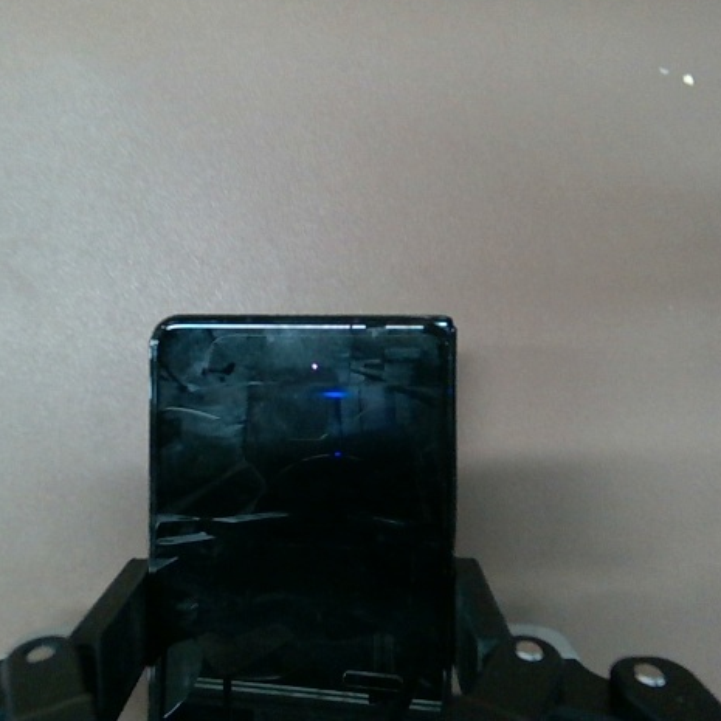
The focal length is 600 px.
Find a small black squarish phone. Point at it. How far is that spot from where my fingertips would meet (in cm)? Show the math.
Where the fingertips would meet: pixel (302, 582), depth ≈ 16.4 cm
Small black squarish phone: pixel (301, 515), depth ≈ 13.0 cm
Ahead = object depth − fingertip depth = 13.0 − 16.4 = -3.4 cm
Right of the fingertips ≈ 0.2 cm
Down from the fingertips ≈ -2.8 cm
Distance = √(ahead² + right² + down²) = √((-3.4)² + 0.2² + (-2.8)²) = 4.4 cm
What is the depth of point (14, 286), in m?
0.16
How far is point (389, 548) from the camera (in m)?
0.13
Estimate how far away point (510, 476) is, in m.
0.17
